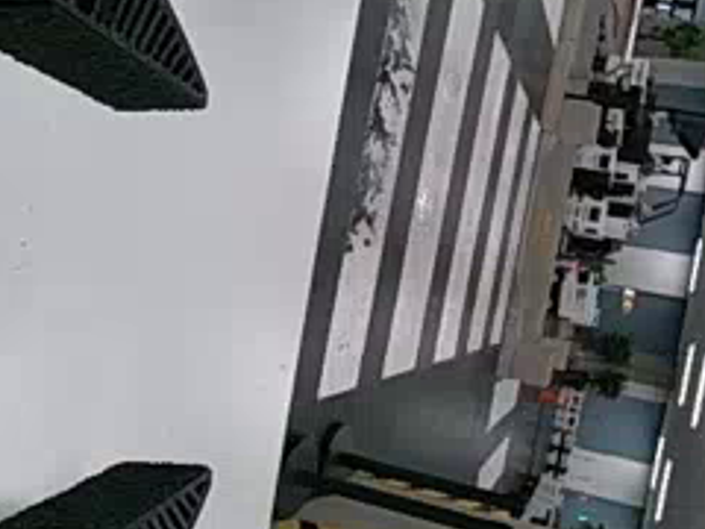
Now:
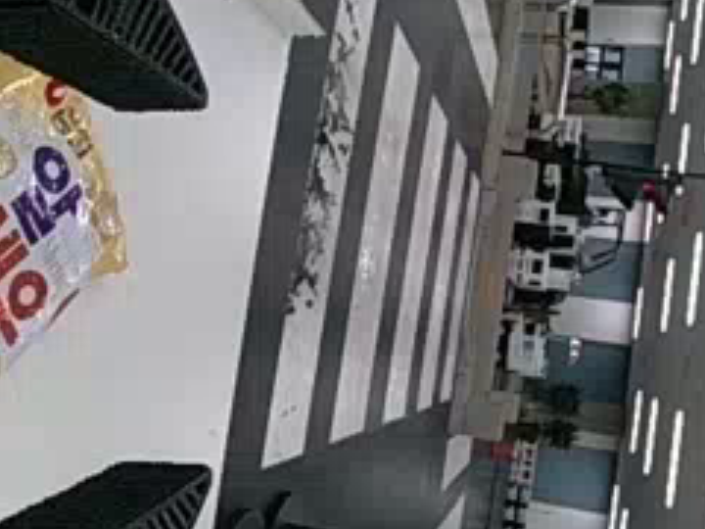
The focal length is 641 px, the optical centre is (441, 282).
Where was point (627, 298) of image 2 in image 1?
[685, 250]
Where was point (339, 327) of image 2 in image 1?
[395, 267]
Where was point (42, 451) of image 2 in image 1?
[138, 362]
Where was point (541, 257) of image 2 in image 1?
[599, 204]
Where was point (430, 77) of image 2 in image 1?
[494, 15]
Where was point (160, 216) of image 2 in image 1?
[241, 147]
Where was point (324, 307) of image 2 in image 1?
[381, 246]
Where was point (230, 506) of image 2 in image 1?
[292, 431]
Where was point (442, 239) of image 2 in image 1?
[499, 183]
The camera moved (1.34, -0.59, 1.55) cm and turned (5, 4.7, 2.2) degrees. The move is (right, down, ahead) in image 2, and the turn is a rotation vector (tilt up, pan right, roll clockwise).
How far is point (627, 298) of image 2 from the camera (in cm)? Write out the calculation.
Same point in image 1: (685, 250)
Lens distortion: small
Corrected for the turn = (685, 250) rotated by (-5, -4.7, -2.2) degrees = (626, 298)
Shift in x = 626 - 627 = -1 px, too small to triangulate
Depth ~ 1461.2 cm
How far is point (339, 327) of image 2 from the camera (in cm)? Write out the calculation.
Same point in image 1: (395, 267)
Lens distortion: small
Corrected for the turn = (395, 267) rotated by (-5, -4.7, -2.2) degrees = (342, 326)
Shift in x = 342 - 339 = 3 px, too small to triangulate
Depth ~ 316.3 cm
